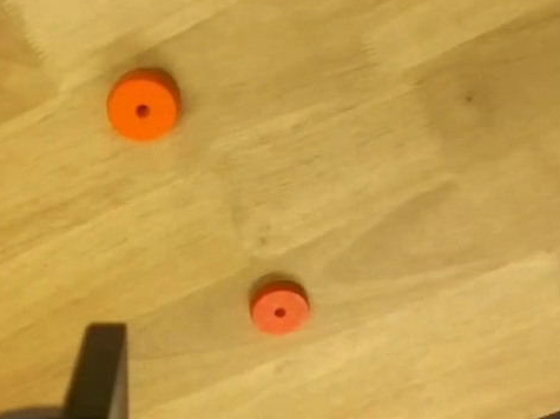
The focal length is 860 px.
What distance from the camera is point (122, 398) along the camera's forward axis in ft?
0.442

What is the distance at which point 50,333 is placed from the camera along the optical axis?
54.3 cm

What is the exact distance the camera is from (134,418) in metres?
0.589

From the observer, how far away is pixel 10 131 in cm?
46.8

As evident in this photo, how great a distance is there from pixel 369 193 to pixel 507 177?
81 millimetres

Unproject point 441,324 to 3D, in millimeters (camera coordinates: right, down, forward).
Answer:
(105, 76, 577)

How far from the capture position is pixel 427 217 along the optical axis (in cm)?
53.1

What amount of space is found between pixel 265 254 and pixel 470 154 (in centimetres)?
13.3

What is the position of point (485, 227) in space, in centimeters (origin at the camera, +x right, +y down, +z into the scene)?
(12.3, 1.2, 54.1)

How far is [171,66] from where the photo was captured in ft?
1.513

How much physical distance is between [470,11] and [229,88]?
0.132 m

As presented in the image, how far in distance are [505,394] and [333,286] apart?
0.531 feet

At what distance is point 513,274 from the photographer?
0.562 m

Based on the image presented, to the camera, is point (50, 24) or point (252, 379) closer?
point (50, 24)

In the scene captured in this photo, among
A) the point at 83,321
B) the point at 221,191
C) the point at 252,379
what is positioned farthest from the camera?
the point at 252,379

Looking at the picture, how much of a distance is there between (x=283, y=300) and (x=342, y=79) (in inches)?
5.72

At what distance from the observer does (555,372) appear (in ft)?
2.000

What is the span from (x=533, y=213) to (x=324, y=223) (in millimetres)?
126

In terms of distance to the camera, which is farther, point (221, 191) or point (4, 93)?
point (221, 191)

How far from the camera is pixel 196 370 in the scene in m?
0.574

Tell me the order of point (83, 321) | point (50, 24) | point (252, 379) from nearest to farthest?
point (50, 24), point (83, 321), point (252, 379)

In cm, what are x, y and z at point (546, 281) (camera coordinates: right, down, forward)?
(16.8, 4.7, 56.8)

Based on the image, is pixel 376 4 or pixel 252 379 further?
pixel 252 379
